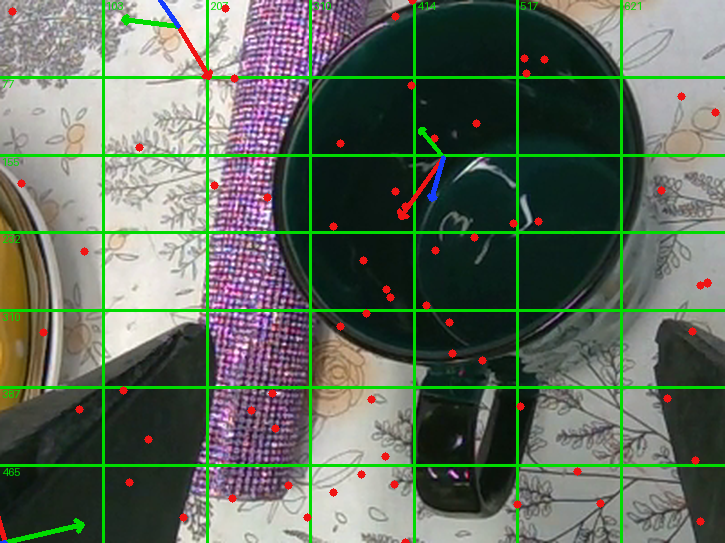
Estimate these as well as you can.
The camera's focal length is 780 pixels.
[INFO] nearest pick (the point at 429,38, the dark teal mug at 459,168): the point at 429,38
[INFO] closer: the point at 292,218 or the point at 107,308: the point at 292,218
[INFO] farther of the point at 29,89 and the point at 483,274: the point at 29,89
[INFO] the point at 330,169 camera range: 0.207 m
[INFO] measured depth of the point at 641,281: 0.205 m
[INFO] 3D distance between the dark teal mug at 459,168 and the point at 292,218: 0.081 m
